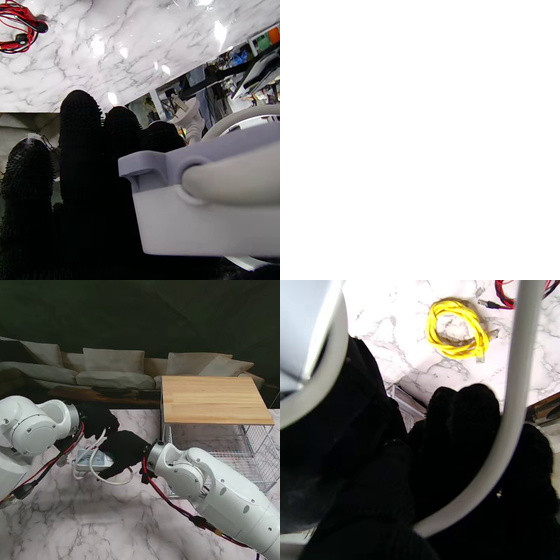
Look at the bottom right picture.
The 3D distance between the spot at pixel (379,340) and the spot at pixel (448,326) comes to 10.8 cm.
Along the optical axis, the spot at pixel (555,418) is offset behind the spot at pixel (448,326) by 40.1 cm.
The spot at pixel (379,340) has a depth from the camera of 33.7 cm.
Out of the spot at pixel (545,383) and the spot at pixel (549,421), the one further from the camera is the spot at pixel (549,421).
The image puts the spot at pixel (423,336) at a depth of 33.3 cm.
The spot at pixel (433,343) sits 32.3 cm from the camera.
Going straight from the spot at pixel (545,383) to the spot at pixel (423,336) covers 26.1 cm.
